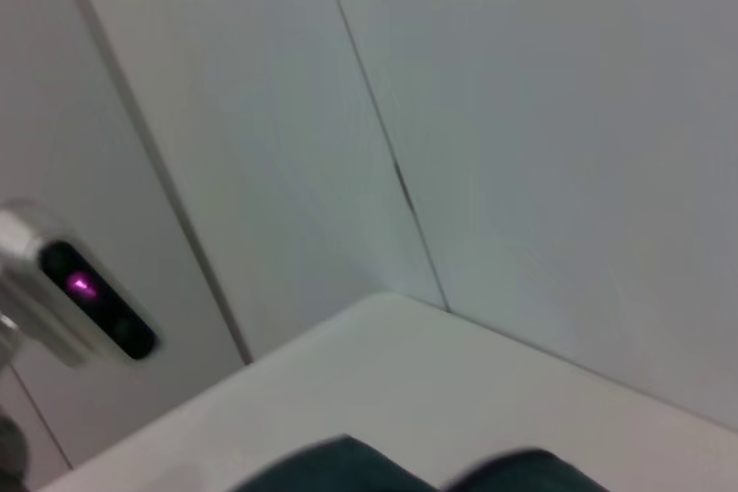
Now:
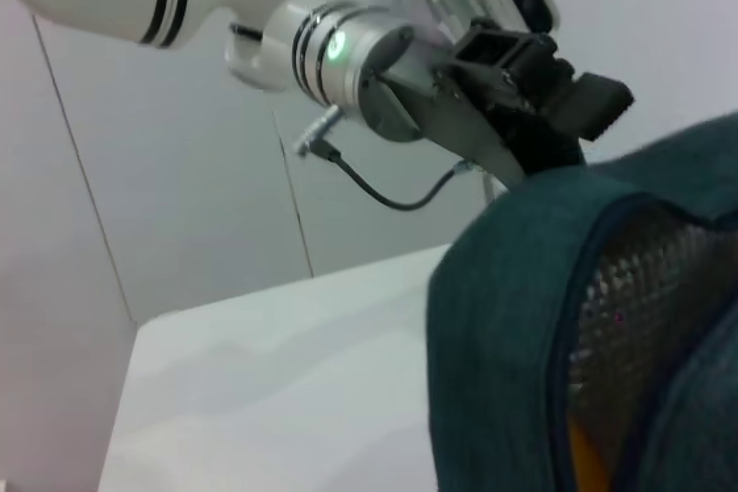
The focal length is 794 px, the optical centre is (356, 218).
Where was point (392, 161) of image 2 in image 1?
hidden
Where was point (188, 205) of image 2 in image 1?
out of view
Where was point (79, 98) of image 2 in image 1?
out of view
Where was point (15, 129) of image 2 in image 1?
out of view
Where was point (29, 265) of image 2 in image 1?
out of view
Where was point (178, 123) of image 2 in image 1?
out of view
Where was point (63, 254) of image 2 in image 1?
out of view
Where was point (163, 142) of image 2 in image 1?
out of view
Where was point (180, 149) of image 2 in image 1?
out of view
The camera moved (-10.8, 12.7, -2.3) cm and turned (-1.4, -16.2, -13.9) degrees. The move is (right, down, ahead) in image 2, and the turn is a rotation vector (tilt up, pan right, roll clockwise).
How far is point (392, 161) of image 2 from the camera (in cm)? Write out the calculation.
Same point in image 1: hidden, so can't triangulate
Depth by eye: about 141.3 cm
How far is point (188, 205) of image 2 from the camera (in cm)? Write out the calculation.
Same point in image 1: out of view, so can't triangulate
Depth by eye: about 142.2 cm
